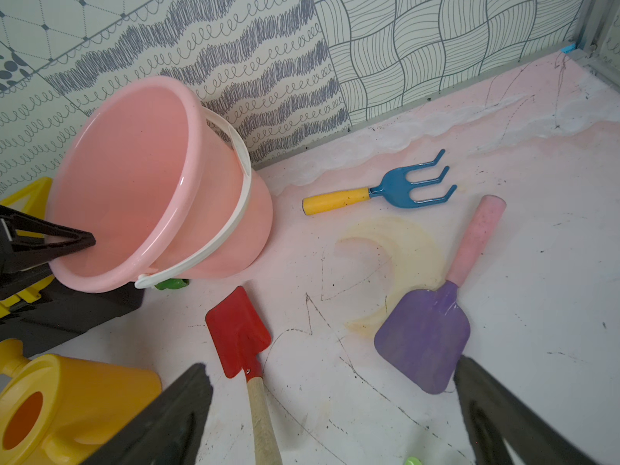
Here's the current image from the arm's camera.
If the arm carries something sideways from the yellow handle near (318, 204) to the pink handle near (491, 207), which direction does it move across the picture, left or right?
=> right
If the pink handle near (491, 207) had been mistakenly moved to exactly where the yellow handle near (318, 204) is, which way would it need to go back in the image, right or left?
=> right
